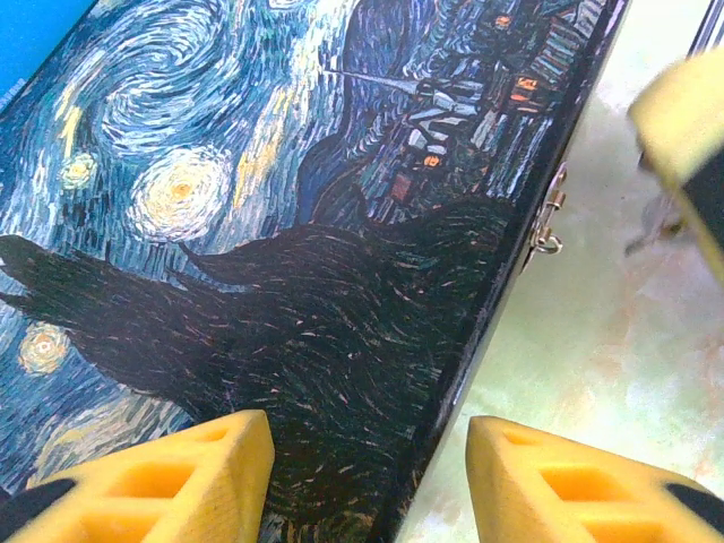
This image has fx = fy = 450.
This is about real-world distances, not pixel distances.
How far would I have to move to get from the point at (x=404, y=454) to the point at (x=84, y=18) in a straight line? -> They're about 177 mm apart.
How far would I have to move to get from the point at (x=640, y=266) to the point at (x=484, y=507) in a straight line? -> They're about 131 mm apart.
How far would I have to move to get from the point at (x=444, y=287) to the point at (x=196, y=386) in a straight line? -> They're about 61 mm apart.
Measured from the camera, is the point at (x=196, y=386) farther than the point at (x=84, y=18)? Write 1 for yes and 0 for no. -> 0
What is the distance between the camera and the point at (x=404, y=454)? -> Around 88 mm.
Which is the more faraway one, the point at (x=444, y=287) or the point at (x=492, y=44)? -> The point at (x=492, y=44) is the more distant one.
